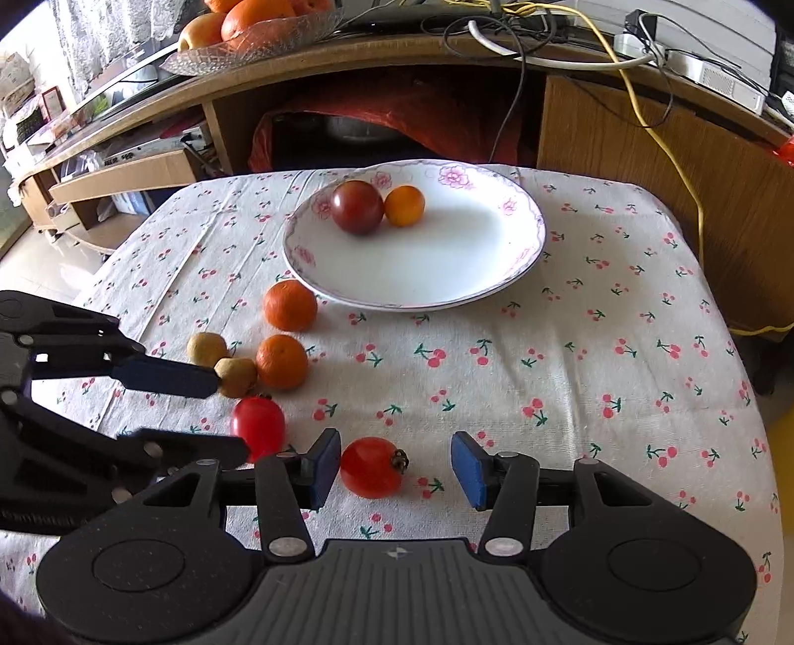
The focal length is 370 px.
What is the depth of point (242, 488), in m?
0.09
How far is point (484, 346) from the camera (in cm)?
20.7
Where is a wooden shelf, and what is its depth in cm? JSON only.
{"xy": [347, 54], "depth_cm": 26.8}
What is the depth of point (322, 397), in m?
0.20
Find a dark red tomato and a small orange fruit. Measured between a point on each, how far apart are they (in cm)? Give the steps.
Dark red tomato: pixel (358, 207), depth ~ 24.9 cm
Small orange fruit: pixel (405, 205), depth ~ 26.1 cm
Difference across the image ~ 3.4 cm
Depth difference = 26.1 - 24.9 = 1.2 cm
Straight-line distance = sqrt(difference across the image**2 + depth difference**2) = sqrt(3.4**2 + 1.2**2) = 3.6 cm
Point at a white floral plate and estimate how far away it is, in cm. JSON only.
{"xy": [487, 268], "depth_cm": 23.6}
